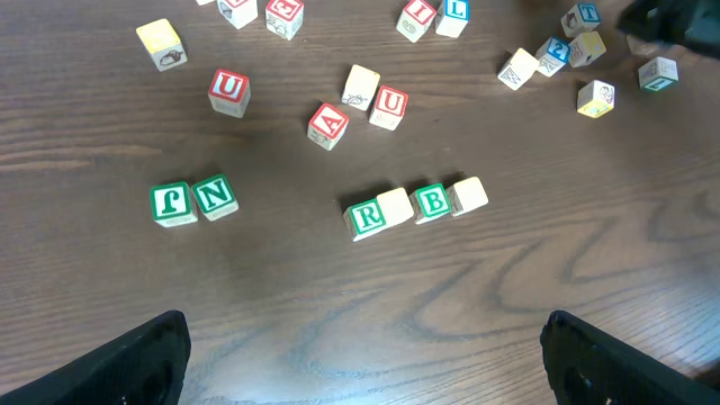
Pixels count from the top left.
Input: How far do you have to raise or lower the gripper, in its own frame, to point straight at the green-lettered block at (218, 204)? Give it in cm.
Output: down 6.8
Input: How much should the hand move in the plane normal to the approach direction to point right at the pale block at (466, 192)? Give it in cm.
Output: right 10.4 / down 8.1
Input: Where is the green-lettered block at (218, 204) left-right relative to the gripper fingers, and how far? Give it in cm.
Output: left 12.4
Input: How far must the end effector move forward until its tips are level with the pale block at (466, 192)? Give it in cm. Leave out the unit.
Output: 26.4
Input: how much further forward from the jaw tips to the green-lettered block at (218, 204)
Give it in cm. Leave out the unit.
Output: 21.1
